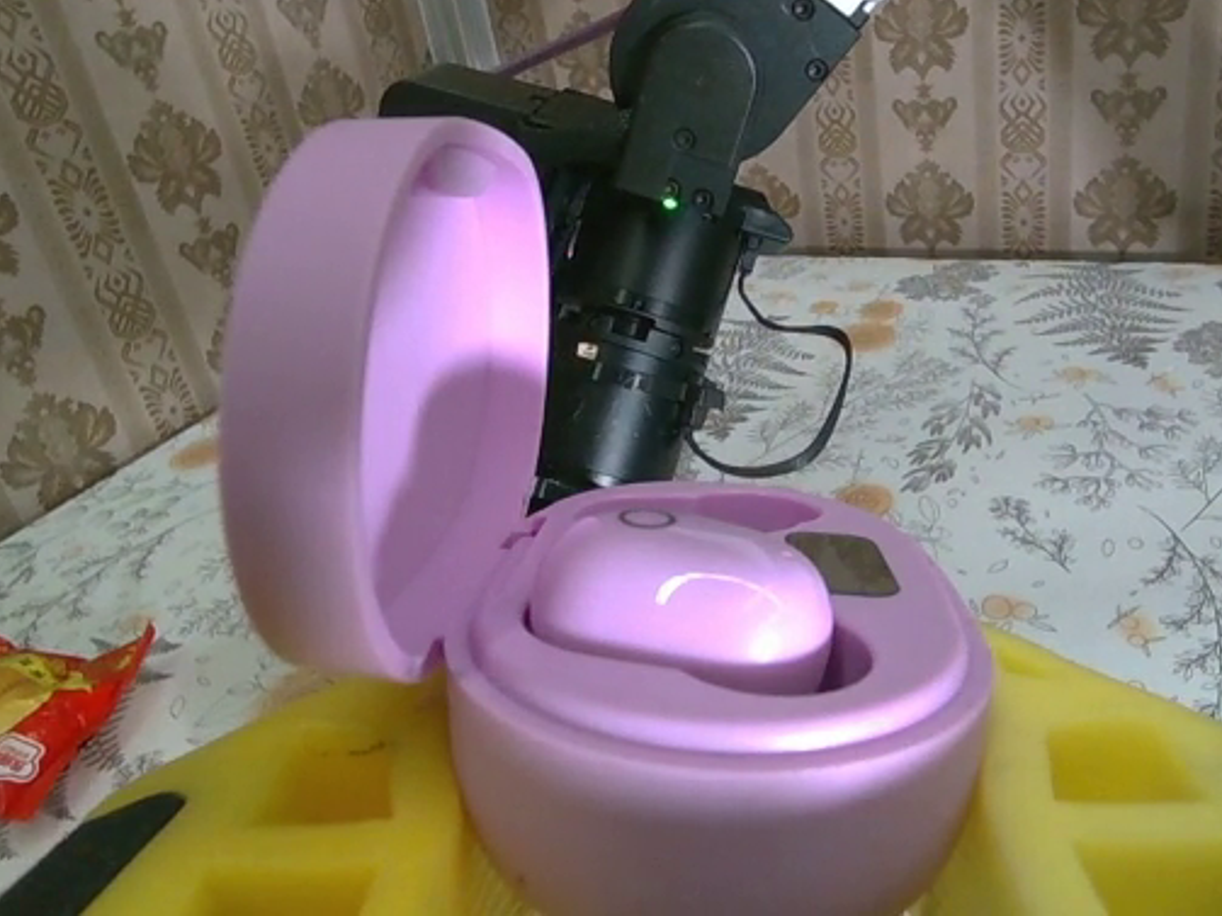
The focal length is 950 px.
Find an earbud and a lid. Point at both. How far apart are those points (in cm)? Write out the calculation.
Earbud: at (713, 598), depth ~ 6.2 cm
Lid: at (346, 465), depth ~ 5.0 cm
Difference in the image plane ~ 2.2 cm
Depth difference = 6.2 - 5.0 = 1.2 cm
Distance = sqrt(difference in the image plane**2 + depth difference**2) = sqrt(2.2**2 + 1.2**2) = 2.5 cm
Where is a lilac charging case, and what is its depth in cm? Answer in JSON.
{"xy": [632, 788], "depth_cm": 5.2}
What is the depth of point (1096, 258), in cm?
70.3
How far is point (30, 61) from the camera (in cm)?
53.0
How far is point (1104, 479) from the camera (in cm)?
42.4
